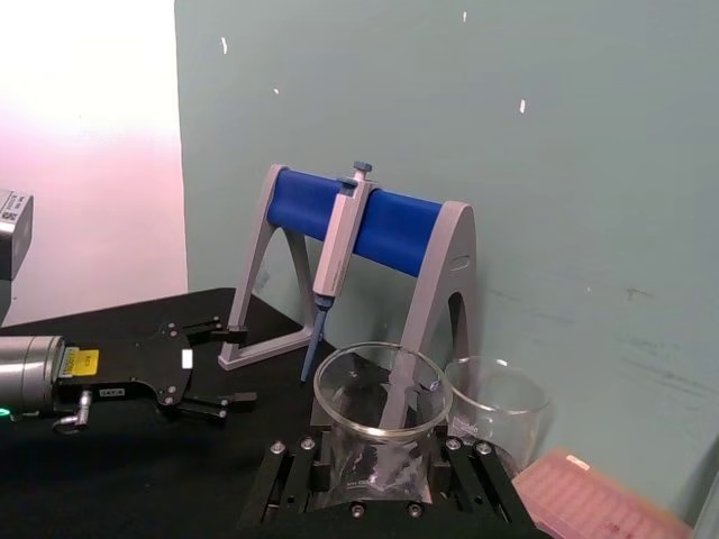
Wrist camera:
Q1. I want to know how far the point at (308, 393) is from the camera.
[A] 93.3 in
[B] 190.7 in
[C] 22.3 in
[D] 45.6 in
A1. C

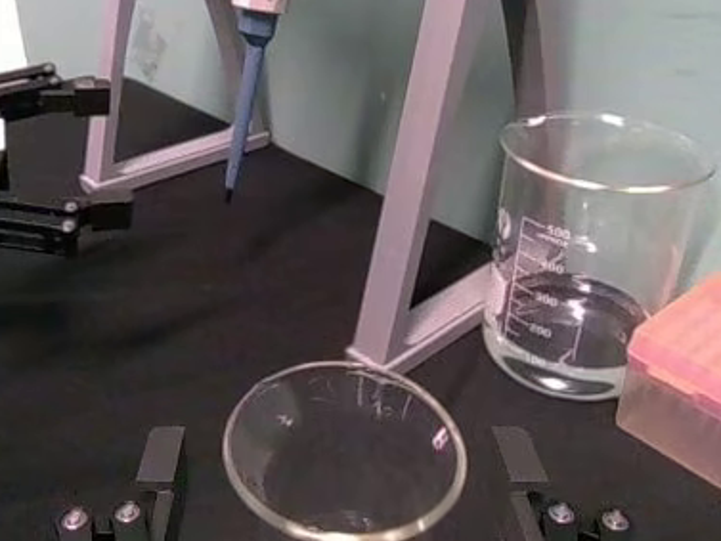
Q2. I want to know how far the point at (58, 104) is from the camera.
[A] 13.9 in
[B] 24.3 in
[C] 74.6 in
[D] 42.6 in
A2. A

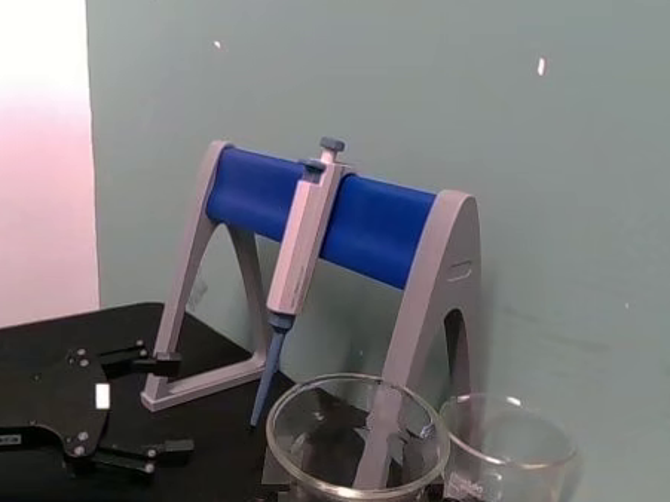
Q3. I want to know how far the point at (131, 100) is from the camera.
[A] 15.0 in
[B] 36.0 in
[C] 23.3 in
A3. B

